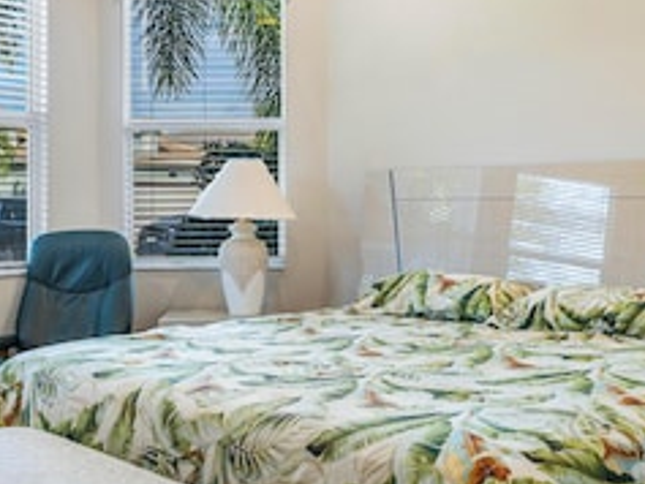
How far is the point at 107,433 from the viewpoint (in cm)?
220

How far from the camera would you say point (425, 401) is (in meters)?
2.00

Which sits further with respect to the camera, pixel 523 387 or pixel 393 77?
pixel 393 77

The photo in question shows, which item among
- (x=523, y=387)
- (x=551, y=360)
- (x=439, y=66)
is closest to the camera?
(x=523, y=387)

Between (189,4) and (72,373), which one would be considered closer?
(72,373)

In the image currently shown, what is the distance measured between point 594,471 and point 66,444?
1.27 meters

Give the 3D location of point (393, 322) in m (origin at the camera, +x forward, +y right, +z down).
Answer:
(3.35, 0.27, 0.31)

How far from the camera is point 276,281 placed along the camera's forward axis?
14.8ft

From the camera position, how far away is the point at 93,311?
3.79 metres

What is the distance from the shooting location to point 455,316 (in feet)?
11.1

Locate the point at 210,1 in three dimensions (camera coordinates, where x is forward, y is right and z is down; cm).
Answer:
(448, -61, -130)

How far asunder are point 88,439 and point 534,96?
100 inches

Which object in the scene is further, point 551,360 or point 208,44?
point 208,44

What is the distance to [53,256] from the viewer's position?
151 inches

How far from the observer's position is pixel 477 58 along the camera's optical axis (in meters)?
4.02

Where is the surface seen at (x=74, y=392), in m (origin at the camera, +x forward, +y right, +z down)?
(2.32, -0.70, 0.42)

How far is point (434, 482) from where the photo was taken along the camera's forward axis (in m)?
1.62

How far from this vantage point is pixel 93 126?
4.42 metres

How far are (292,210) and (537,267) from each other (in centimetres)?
131

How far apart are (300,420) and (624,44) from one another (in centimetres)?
248

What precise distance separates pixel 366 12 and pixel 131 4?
4.14 ft

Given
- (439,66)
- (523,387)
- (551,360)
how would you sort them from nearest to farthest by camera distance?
(523,387) → (551,360) → (439,66)

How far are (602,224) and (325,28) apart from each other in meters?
1.89
